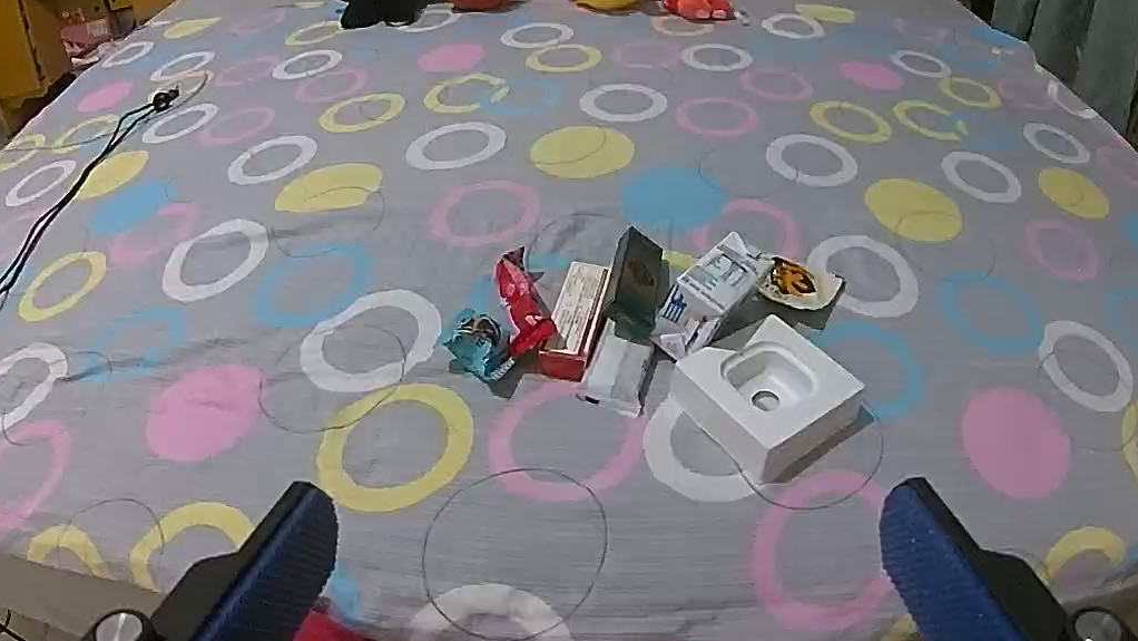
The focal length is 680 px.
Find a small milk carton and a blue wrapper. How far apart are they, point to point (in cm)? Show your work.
Small milk carton: at (715, 294), depth ≈ 45.0 cm
Blue wrapper: at (478, 342), depth ≈ 46.8 cm
Gap in the image plane ≈ 16.5 cm
Depth gap = 46.8 - 45.0 = 1.8 cm
Distance = √(gap in the image plane² + depth gap²) = √(16.5² + 1.8²) = 16.6 cm
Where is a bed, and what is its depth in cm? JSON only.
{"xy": [224, 474], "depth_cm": 39.5}
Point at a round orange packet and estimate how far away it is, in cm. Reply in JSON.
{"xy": [798, 281], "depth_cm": 55.3}
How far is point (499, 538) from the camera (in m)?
0.379
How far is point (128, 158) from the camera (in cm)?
71.0
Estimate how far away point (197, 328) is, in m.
0.495
